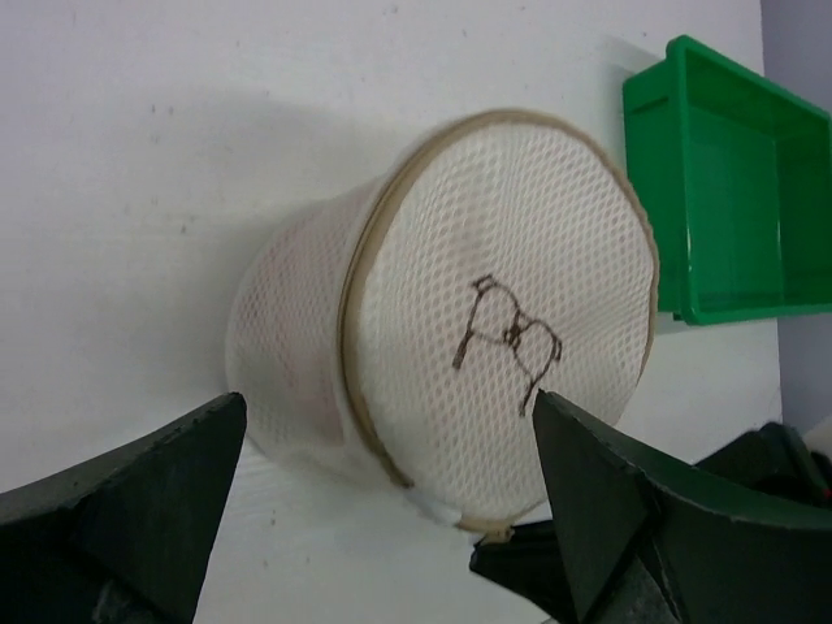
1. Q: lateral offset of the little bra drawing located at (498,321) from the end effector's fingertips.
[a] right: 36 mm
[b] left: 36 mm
a
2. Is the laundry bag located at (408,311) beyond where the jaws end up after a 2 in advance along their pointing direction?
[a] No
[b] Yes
a
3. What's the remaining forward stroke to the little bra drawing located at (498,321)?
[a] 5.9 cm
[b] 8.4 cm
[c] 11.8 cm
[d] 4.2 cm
d
